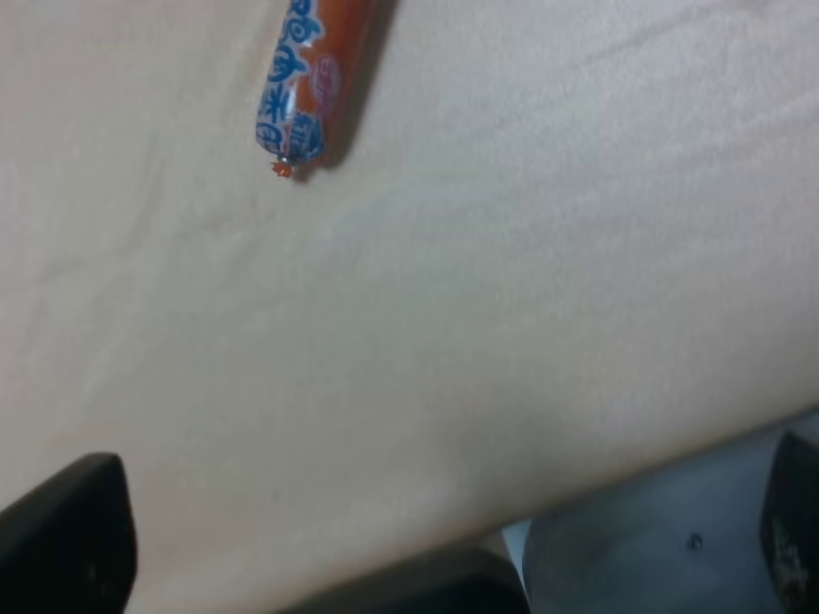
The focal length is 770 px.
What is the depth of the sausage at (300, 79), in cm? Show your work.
True span ≈ 2.7 cm
Endpoints: (270, 70), (347, 93)
Apparent span = √((347 − 270)² + (93 − 70)²) = 80 px
Distance = focal length × true span / apparent span = 770 × 2.7 / 80 = 26.0 cm
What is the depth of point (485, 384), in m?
0.299
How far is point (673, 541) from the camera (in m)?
0.300
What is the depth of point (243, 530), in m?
0.300
